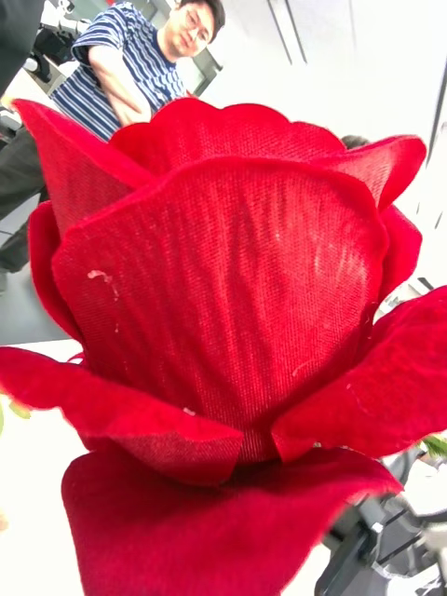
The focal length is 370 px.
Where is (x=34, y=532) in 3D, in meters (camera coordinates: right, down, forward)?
(-0.232, 0.291, 0.448)

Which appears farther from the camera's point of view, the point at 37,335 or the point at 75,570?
the point at 37,335

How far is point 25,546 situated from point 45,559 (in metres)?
0.03

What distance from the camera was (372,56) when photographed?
3.00 metres

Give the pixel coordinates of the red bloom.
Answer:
(224, 326)

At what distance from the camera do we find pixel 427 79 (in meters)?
2.78

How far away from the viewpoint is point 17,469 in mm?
490

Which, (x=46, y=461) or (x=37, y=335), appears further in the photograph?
(x=37, y=335)

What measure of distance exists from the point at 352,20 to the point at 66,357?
3.42 metres

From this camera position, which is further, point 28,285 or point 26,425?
point 28,285

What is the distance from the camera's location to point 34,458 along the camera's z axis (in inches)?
20.50

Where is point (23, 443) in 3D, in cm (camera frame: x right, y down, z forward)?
(-28.7, 21.1, 52.5)

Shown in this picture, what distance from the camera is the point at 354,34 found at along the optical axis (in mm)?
2961

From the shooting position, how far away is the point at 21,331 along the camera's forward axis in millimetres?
1866

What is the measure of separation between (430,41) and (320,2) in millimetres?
998

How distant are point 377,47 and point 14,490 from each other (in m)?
3.64

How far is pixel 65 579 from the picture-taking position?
43.5 cm

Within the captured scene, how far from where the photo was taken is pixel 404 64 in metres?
2.84
